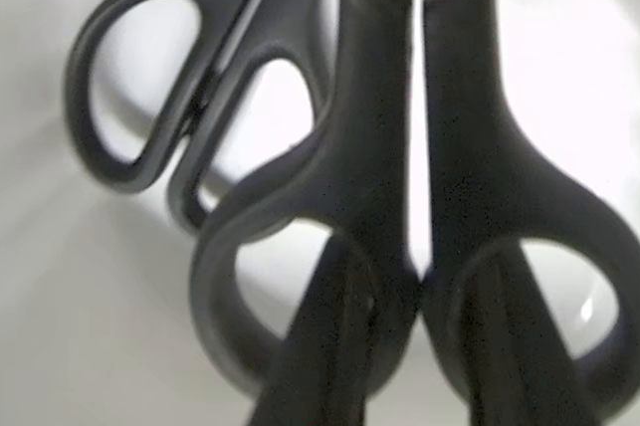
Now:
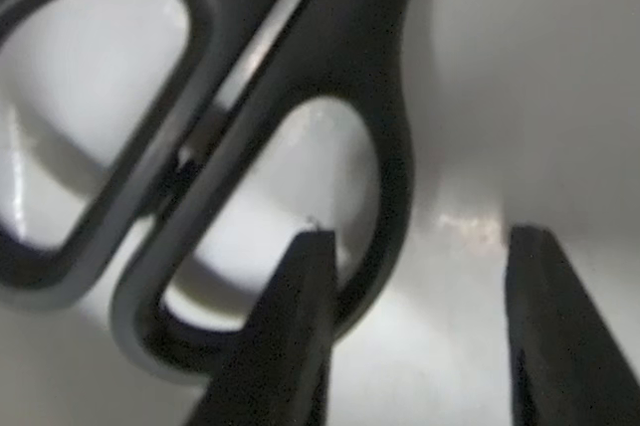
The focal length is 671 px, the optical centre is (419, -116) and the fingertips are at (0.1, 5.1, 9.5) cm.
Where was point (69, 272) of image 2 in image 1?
[143, 170]
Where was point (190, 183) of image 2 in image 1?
[204, 115]
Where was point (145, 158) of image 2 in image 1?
[178, 103]
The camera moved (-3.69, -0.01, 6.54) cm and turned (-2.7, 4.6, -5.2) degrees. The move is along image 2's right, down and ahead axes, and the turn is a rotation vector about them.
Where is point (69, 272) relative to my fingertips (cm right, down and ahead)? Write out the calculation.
Same point in image 1: (143, 170)
Lens distortion: small
Without the rotation = (143, 170) rotated by (2.7, -4.6, 5.2) degrees = (59, 115)
Shift in y = 115 - 272 = -157 px
Pixels from centre = 115 - (-116) = 231 px
Depth = (focal length * move down - pixels from centre * move ahead) / shift = (671 * (-0.01) - 231 * 6.54) / (-157) = (-6.71 - 1510.74) / (-157) = -1517.45 / (-157) = 9.7 cm
Right of the camera ~ -5.1 cm
Down from the camera ~ 5.2 cm
From the fingertips = (right, down, depth) - fingertips = (-5.1, 5.2, 9.7) - (0.1, 5.1, 9.5) = (-5.2, 0.1, 0.2) cm
Between the fingers? no
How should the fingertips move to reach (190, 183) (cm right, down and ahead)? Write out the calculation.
Same point in image 1: (204, 115)
Lens distortion: small
Without the rotation = (204, 115) rotated by (2.7, -4.6, 5.2) degrees = (127, 64)
Shift in y = 64 - 183 = -119 px
Pixels from centre = 64 - (-116) = 180 px
Depth = (focal length * move down - pixels from centre * move ahead) / shift = (671 * (-0.01) - 180 * 6.54) / (-119) = (-6.71 - 1177.2) / (-119) = -1183.91 / (-119) = 9.9 cm
Right of the camera ~ -3.4 cm
Down from the camera ~ 4.2 cm
From the fingertips = (right, down, depth) - fingertips = (-3.4, 4.2, 9.9) - (0.1, 5.1, 9.5) = (-3.5, -0.9, 0.4) cm
Between the fingers? maybe
